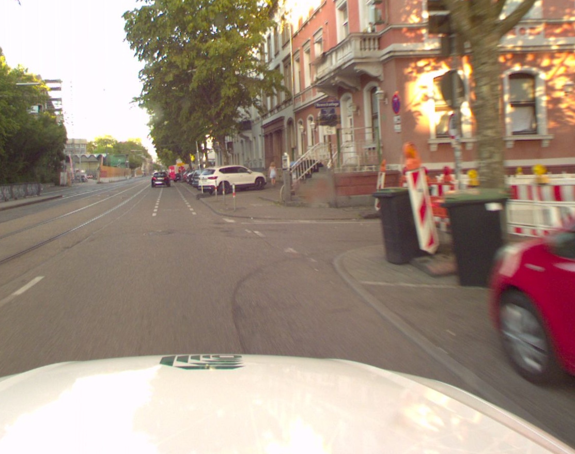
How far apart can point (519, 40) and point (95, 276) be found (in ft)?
52.7

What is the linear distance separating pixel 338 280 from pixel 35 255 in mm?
5527

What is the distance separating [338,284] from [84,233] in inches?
303

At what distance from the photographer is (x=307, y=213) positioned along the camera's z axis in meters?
15.6

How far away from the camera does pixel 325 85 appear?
71.7 feet

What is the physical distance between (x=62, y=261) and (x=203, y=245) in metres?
2.73

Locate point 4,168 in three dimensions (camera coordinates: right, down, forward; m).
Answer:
(-28.68, -5.54, 46.07)

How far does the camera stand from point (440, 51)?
8.02 meters

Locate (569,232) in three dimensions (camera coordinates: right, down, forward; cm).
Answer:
(151, 1, 315)

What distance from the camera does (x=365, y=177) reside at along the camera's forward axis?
55.9 ft

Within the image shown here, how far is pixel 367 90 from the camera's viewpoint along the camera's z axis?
19.2 m

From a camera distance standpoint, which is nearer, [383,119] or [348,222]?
[348,222]

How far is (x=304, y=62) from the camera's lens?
29.4 m

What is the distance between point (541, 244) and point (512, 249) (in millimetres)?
697

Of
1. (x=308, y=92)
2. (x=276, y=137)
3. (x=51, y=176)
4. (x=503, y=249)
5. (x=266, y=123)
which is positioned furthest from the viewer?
(x=51, y=176)

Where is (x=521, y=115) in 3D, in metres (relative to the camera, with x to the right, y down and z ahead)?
(7.51, -3.73, 18.04)

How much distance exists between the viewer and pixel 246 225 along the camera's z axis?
12983 mm

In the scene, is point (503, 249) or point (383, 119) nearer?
point (503, 249)

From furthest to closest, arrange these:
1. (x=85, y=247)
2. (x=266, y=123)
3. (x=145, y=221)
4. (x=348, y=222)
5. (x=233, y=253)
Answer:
(x=266, y=123), (x=145, y=221), (x=348, y=222), (x=85, y=247), (x=233, y=253)

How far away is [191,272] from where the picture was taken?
726 cm

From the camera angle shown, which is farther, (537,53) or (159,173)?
(159,173)

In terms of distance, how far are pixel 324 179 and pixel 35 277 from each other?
1234cm

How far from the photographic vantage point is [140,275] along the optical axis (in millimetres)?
7067
